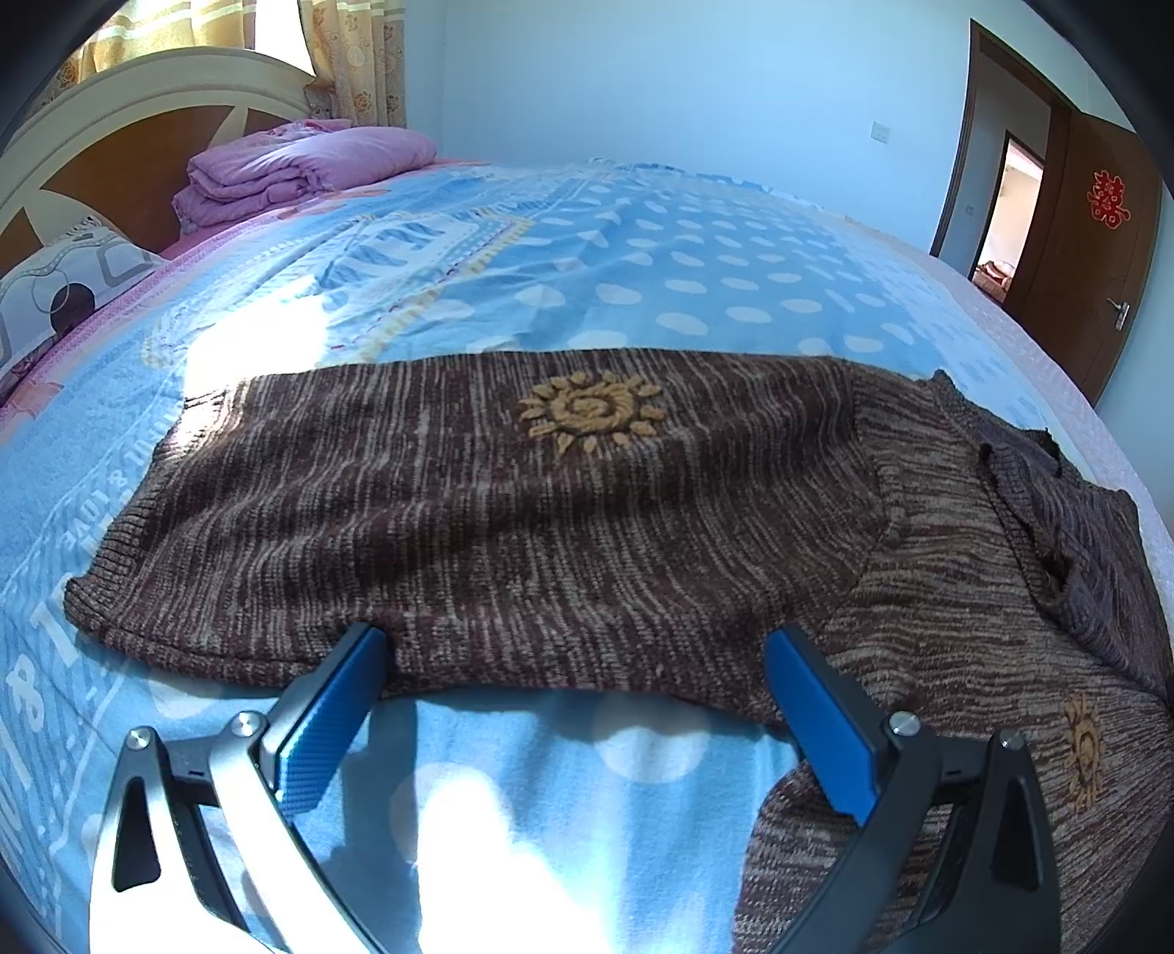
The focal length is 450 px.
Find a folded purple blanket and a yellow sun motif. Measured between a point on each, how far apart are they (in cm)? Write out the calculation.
Folded purple blanket: pixel (293, 169), depth ≈ 54.6 cm
Yellow sun motif: pixel (591, 412), depth ≈ 16.5 cm
Difference across the image ≈ 79.7 cm
Depth difference = 54.6 − 16.5 = 38.1 cm
Straight-line distance = √(difference across the image² + depth difference²) = √(79.7² + 38.1²) = 88.3 cm
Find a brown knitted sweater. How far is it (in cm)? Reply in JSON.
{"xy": [513, 514], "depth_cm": 12.8}
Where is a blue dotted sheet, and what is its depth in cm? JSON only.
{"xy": [660, 257], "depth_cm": 33.0}
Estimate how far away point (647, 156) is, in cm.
153.9
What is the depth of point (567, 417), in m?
0.162
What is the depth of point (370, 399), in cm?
16.4
